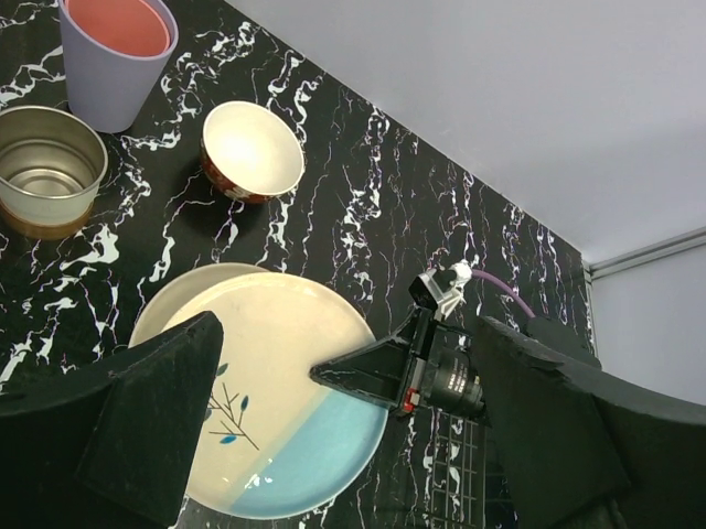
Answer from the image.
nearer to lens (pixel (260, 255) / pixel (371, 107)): Pixel (260, 255)
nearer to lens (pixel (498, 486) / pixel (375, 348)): Pixel (375, 348)
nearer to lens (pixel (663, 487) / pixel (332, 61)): Pixel (663, 487)
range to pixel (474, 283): 71.2cm
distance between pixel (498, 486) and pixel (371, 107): 60.5cm
